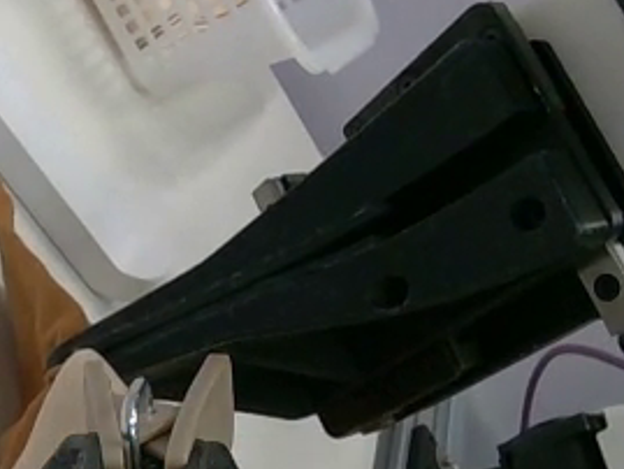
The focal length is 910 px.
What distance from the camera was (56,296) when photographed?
337 mm

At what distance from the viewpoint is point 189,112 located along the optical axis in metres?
0.600

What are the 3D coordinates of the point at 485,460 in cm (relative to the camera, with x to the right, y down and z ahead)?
(16.6, 21.8, 88.4)

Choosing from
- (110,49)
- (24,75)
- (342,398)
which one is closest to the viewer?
(342,398)

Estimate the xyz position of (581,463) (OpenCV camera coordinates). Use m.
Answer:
(0.168, 0.145, 0.586)

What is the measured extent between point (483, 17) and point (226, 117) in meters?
0.455

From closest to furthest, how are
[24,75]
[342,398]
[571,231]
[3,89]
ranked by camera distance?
[571,231]
[342,398]
[3,89]
[24,75]

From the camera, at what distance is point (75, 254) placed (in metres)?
0.398

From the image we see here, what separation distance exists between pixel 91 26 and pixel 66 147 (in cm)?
14.6

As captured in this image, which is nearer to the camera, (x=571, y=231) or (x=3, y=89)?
(x=571, y=231)

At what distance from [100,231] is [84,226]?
10 millimetres

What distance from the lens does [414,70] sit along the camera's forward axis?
22.6 cm

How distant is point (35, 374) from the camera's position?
32.4 centimetres

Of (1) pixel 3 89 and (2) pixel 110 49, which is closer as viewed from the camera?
(1) pixel 3 89

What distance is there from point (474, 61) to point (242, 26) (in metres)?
0.307

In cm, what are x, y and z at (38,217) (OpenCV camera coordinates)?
(-12.0, -0.8, 39.1)

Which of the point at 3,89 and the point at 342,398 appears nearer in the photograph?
the point at 342,398

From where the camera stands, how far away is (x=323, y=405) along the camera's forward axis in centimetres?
25.0

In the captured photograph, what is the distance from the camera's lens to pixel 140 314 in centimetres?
20.5

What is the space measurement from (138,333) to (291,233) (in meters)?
0.042

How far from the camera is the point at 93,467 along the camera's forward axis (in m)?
0.120

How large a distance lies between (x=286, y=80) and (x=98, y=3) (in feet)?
1.033

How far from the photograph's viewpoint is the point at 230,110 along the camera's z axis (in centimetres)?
66.8
